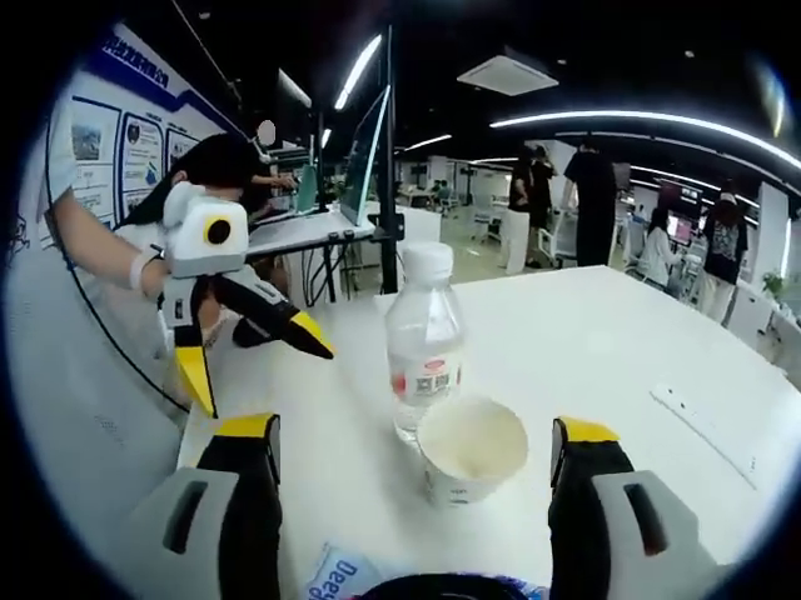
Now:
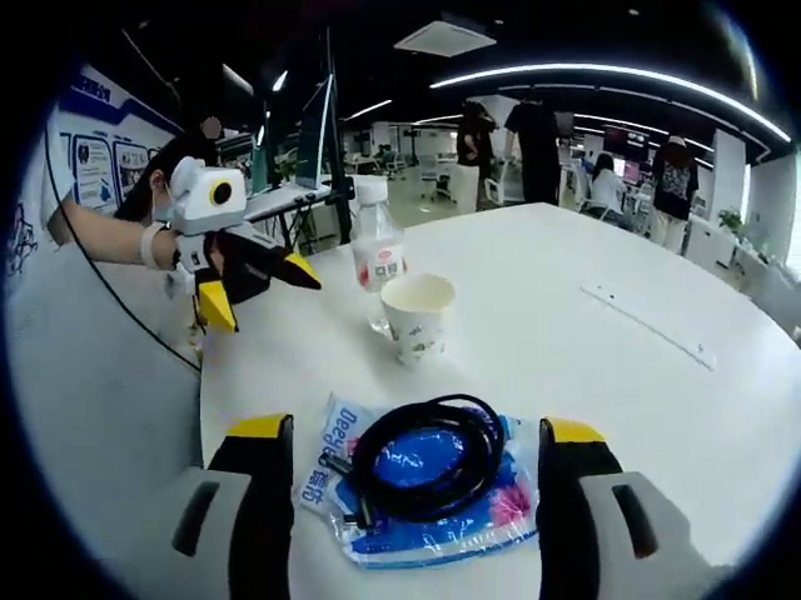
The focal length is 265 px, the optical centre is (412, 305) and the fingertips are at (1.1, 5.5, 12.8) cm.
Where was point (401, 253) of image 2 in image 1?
[458, 361]
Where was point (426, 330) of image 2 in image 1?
[473, 492]
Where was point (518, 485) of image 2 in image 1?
out of view
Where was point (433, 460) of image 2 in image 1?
out of view
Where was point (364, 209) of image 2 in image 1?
[413, 288]
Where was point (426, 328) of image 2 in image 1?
[474, 490]
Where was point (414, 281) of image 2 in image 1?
[470, 419]
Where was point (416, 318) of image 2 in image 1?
[462, 483]
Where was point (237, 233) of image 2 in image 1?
[235, 279]
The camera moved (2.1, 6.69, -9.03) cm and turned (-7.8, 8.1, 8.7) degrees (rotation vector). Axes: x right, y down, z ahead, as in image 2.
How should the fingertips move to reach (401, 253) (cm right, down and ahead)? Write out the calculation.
In image 1: (458, 361)
Lens distortion: small
Corrected for the turn = (458, 361) rotated by (7.8, -8.1, -8.7) degrees = (425, 319)
Shift in y = 319 − 253 = 66 px
Pixels from centre = 319 − 305 = 14 px
Depth = (focal length × move down − pixels from centre × move ahead) / shift = (265 × 6.69 − 14 × (-9.03)) / 66 = (1772.85 − (-126.42)) / 66 = 1899.27 / 66 = 28.8 cm
Right of the camera = (x − centre x) × depth / focal length = (401 − 412) × 28.8 / 265 = -1.2 cm
Down from the camera = (y − centre y) × depth / focal length = (253 − 305) × 28.8 / 265 = -5.7 cm
Offset = (right, down, depth) − fingertips = (-1.2, -5.7, 28.8) − (1.1, 5.5, 12.8) = (-2.3, -11.2, 16.0) cm
Would the fingertips close on that exact spot? no
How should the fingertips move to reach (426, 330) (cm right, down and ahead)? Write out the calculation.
In image 1: (473, 492)
Lens distortion: too large to triangulate
Depth ≈ 23.8 cm
Right of the camera = (x − centre x) × depth / focal length = (426 − 412) × 23.8 / 265 = 1.3 cm
Down from the camera = (y − centre y) × depth / focal length = (330 − 305) × 23.8 / 265 = 2.2 cm
Offset = (right, down, depth) − fingertips = (1.3, 2.2, 23.8) − (1.1, 5.5, 12.8) = (0.2, -3.3, 11.0) cm
Would the fingertips close on that exact spot? no
